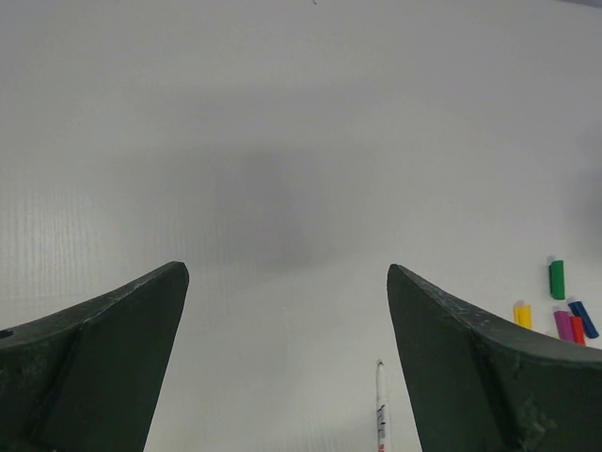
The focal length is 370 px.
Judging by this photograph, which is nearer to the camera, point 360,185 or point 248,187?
point 248,187

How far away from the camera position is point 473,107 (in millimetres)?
433

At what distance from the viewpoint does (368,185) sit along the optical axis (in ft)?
1.182

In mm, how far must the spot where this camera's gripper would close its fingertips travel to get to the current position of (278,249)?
168

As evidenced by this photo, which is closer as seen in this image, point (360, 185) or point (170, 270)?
point (170, 270)

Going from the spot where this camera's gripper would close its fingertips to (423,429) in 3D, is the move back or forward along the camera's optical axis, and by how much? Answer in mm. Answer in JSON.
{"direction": "back", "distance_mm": 43}

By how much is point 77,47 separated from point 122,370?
321mm

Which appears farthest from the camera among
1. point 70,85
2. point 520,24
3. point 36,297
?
point 520,24

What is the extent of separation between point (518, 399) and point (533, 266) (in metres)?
0.400

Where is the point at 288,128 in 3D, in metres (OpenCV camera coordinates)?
(-0.011, -0.095, 0.351)

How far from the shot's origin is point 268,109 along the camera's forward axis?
13.79 inches

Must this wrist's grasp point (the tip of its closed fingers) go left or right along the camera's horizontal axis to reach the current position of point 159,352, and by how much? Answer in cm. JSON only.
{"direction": "left", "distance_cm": 4.9}

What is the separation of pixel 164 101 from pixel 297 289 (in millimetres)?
201

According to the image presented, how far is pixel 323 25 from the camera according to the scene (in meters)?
0.398

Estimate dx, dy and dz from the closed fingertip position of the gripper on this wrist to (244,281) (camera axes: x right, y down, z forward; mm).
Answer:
(-47, 24, 151)

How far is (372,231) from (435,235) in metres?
0.071

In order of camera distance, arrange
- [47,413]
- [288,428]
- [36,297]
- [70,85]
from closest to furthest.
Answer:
[47,413] → [36,297] → [288,428] → [70,85]

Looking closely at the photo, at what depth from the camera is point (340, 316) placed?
316mm

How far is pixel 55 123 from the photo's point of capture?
290mm

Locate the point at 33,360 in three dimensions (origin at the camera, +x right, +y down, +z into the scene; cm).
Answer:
(-4.8, 2.4, 6.6)

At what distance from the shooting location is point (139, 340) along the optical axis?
0.109 metres

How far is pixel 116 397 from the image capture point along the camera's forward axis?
9.5cm

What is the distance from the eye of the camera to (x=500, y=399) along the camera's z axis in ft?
0.215

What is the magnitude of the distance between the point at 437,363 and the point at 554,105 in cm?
52.4

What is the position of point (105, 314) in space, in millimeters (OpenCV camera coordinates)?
(-49, 22, 92)

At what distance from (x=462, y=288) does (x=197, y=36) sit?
35.4cm

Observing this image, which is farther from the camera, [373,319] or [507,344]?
[373,319]
